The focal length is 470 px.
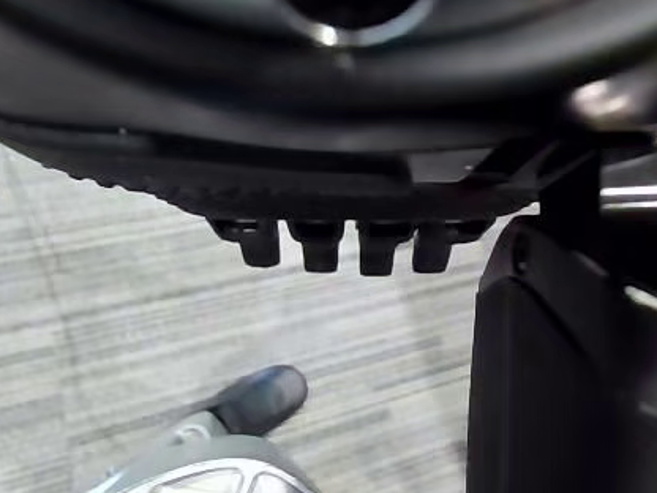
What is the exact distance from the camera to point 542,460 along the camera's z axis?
0.060 meters

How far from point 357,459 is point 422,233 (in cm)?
52.3

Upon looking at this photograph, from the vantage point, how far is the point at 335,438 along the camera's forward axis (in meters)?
0.563

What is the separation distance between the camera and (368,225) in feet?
0.351

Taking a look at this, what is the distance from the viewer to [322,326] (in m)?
0.603

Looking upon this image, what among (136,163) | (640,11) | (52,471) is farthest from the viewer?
(52,471)

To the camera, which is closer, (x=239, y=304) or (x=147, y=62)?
(x=147, y=62)

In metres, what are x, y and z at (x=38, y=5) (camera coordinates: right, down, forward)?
(-0.026, -0.021, 0.046)

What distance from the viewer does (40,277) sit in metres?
0.580

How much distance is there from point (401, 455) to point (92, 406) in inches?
14.82

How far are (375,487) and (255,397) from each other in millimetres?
189

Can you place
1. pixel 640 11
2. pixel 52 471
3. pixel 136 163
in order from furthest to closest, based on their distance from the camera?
pixel 52 471, pixel 136 163, pixel 640 11

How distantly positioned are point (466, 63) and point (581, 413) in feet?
0.135

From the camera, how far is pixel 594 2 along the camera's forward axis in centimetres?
4.2

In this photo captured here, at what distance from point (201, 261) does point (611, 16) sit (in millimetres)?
597

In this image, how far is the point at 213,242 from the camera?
0.618 m

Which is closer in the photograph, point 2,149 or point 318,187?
point 318,187

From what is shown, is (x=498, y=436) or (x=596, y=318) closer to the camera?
(x=596, y=318)

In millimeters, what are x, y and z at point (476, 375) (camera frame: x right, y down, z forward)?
(29, 25, 88)

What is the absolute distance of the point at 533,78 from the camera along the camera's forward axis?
4.7 centimetres

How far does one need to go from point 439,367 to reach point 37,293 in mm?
507

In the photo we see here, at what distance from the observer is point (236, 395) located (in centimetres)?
54.5

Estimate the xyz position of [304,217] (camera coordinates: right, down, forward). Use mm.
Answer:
(-5, -5, 91)
